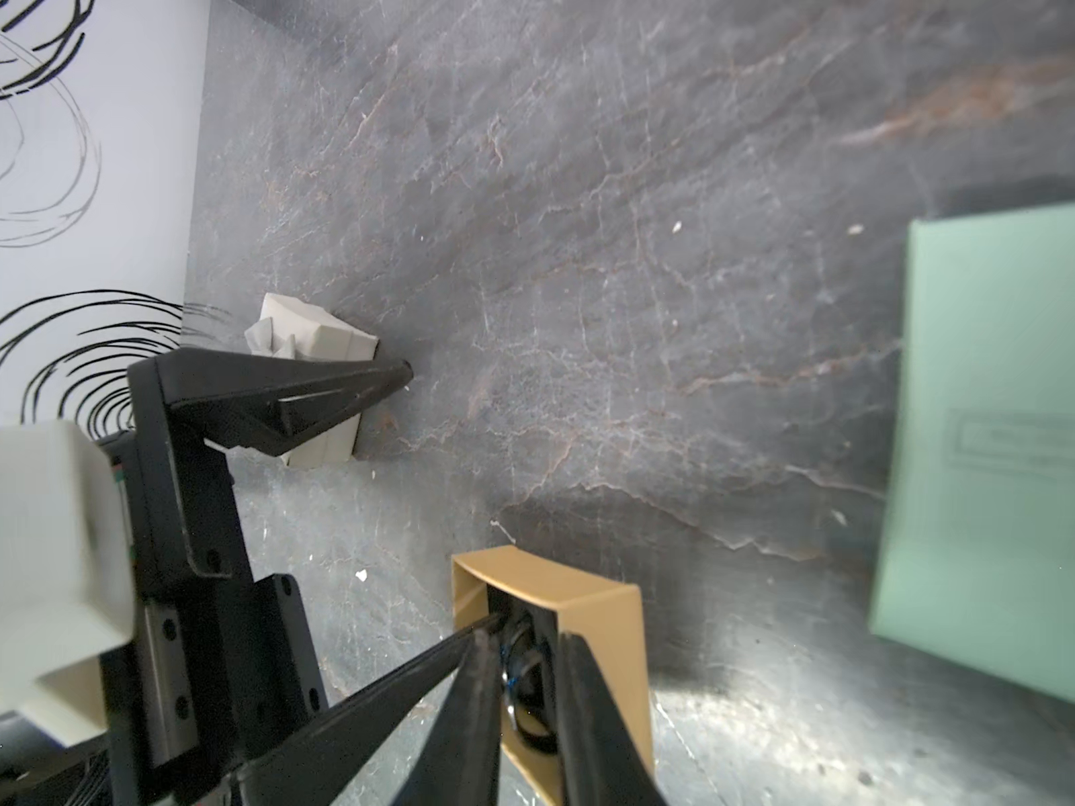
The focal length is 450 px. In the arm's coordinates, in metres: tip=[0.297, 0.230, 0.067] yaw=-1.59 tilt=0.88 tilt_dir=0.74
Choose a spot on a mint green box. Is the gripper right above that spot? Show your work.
Mint green box: at (1031, 572)
Spot straight below the gripper: (655, 596)
Gap right in the picture ≈ 0.080 m
Gap up in the picture ≈ 0.021 m
Picture right, in the arm's axes = (cos(yaw), sin(yaw)) = (cos(-1.59), sin(-1.59)) = (-0.019, -1.000)
Picture up, in the arm's axes = (-sin(yaw), cos(yaw)) = (1.000, -0.019)
Move = gap right * picture right + gap up * picture up = 0.080 * (-0.019, -1.000) + 0.021 * (1.000, -0.019) = (0.019, -0.080) m
Target = tip + move = (0.297, 0.230) + (0.019, -0.080) = (0.316, 0.150) m
Distance to move = sqrt(0.019^2 + (-0.080)^2) = 0.082 m
Lined up (within 0.02 m)? 0.082 >= 0.02, so no
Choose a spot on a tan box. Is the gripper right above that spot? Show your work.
Tan box: at (596, 606)
Spot straight below the gripper: (655, 596)
Gap right in the picture ≈ 0.005 m (as if seen from straight overhead; perspective puts the point's pixel left of the landing spot)
Gap up in the picture ≈ 0.006 m (as if seen from straight overhead; perspective puts the point's pixel below the landing spot)
Picture right, in the arm's axes = (cos(yaw), sin(yaw)) = (cos(-1.59), sin(-1.59)) = (-0.019, -1.000)
Picture up, in the arm's axes = (-sin(yaw), cos(yaw)) = (1.000, -0.019)
Move = gap right * picture right + gap up * picture up = 0.005 * (-0.019, -1.000) + 0.006 * (1.000, -0.019) = (0.006, -0.005) m
Target = tip + move = (0.297, 0.230) + (0.006, -0.005) = (0.303, 0.225) m
Distance to move = sqrt(0.006^2 + (-0.005)^2) = 0.008 m
Lined up (within 0.02 m)? 0.008 < 0.02, so yes
